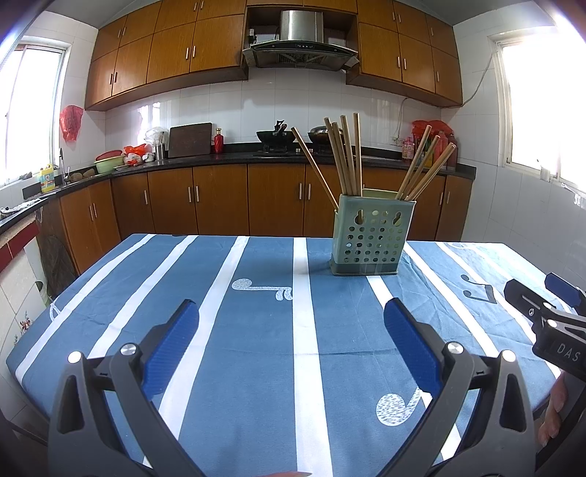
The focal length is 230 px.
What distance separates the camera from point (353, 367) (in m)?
0.214

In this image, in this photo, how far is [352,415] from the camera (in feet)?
0.519

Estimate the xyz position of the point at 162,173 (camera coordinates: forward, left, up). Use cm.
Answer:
(135.0, 91.8, 46.8)

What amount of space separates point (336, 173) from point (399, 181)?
19.66 inches

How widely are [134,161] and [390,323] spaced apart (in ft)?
7.426

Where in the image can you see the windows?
(542,110)

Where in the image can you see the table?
(256, 330)

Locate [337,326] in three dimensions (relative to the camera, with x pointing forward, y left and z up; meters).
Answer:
(0.276, -0.059, -0.114)

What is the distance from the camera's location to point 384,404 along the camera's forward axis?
0.544ft

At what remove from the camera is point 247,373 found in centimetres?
20.5

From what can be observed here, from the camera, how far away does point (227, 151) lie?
1.834 m

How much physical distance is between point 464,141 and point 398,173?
3.218 feet

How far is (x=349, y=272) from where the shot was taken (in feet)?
1.285

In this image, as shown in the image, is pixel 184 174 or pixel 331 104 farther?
pixel 331 104

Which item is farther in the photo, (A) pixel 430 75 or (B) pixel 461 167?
(B) pixel 461 167

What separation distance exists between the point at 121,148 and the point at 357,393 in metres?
2.669

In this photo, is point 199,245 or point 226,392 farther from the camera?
point 199,245

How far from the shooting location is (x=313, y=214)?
1564 mm

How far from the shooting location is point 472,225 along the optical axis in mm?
1565
